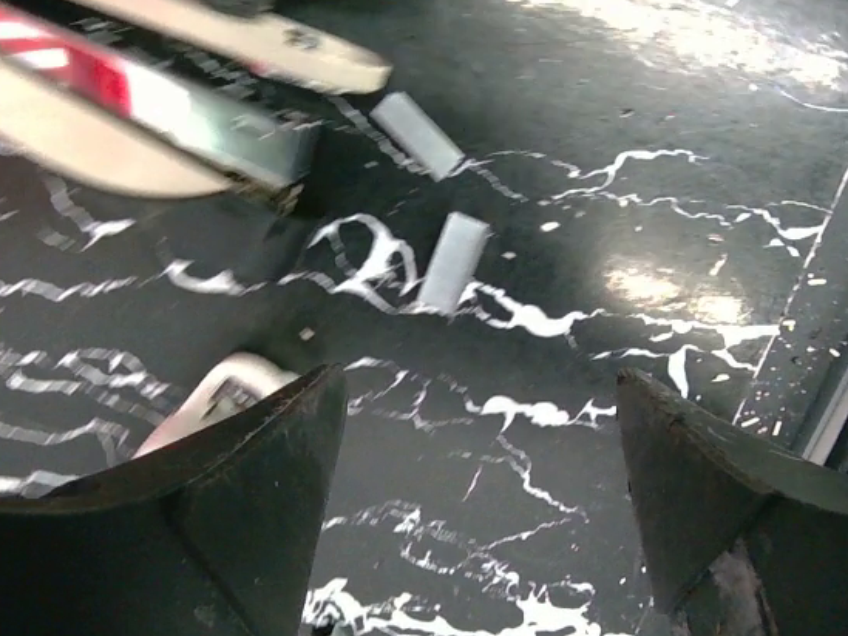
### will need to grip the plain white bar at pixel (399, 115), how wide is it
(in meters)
0.011

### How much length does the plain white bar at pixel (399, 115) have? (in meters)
0.027

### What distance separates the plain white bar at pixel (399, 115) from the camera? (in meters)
0.172

